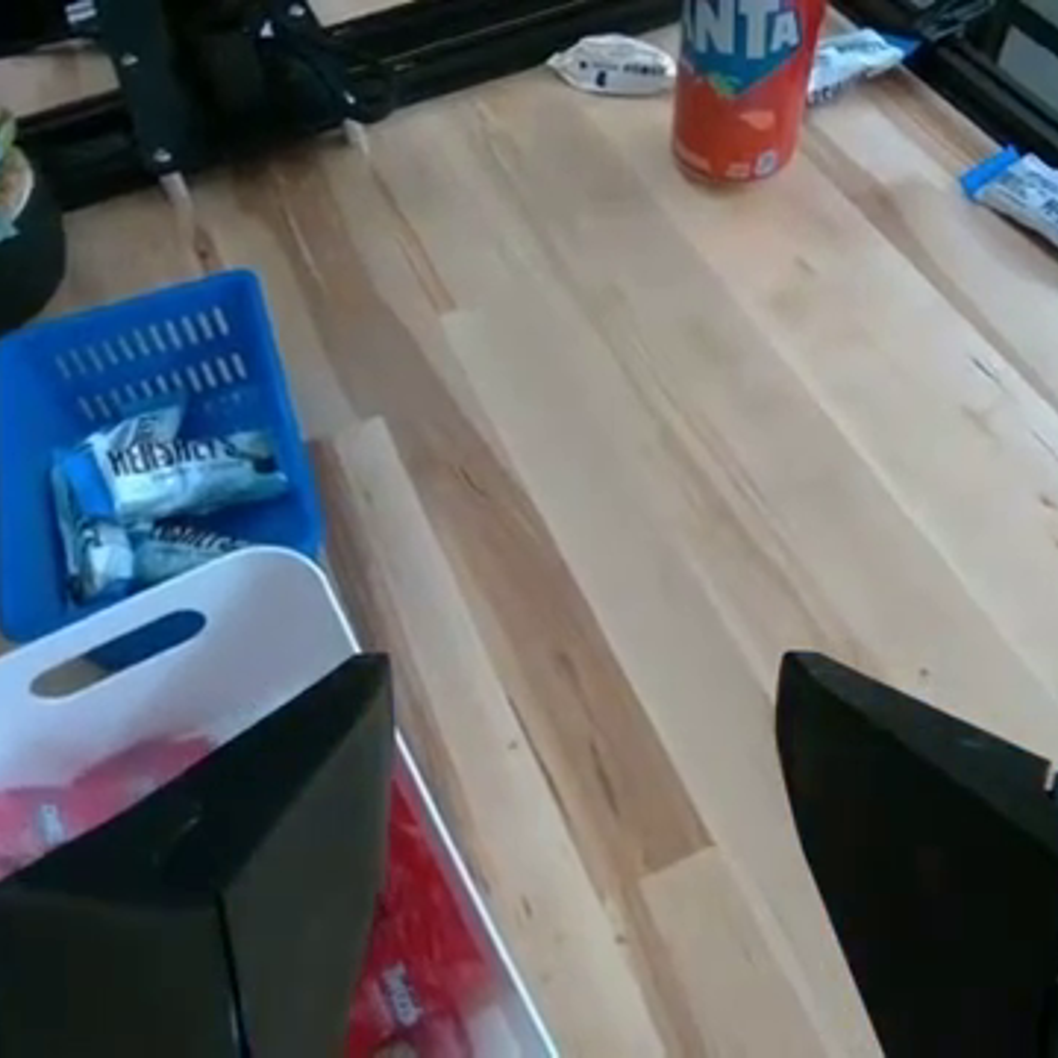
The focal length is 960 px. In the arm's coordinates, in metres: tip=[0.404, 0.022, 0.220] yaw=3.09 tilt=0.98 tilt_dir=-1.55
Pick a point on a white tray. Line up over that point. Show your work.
White tray: at (124, 692)
Where the gripper would land: (620, 1012)
Error right in the image ≈ -0.159 m
Error up in the image ≈ 0.091 m
Image right, in the arm's axes = (cos(yaw), sin(yaw)) = (cos(3.09), sin(3.09)) = (-0.999, 0.052)
Image up, in the arm's axes = (-sin(yaw), cos(yaw)) = (-0.052, -0.999)
Move = error right × image right + error up × image up = -0.159 × (-0.999, 0.052) + 0.091 × (-0.052, -0.999) = (0.154, -0.099) m
New position = tip + move = (0.404, 0.022) + (0.154, -0.099) = (0.558, -0.077) m
Distance to move = √(0.154² + (-0.099)²) = 0.183 m
Lined up to begin with (within 0.02 m)? 0.183 ≥ 0.02, so no
